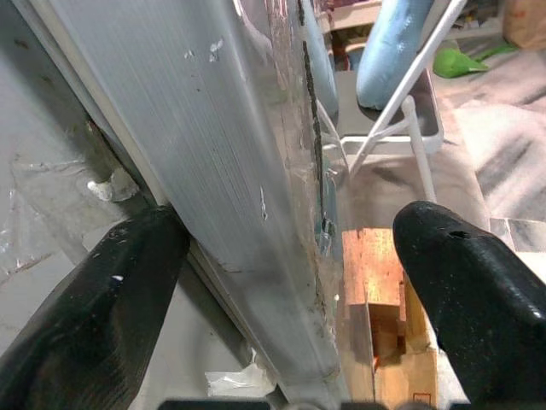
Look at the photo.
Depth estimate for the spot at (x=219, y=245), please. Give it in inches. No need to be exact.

About 4 inches.

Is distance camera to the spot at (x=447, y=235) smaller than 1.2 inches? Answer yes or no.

No.

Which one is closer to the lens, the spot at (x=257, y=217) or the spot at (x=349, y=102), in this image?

The spot at (x=257, y=217).

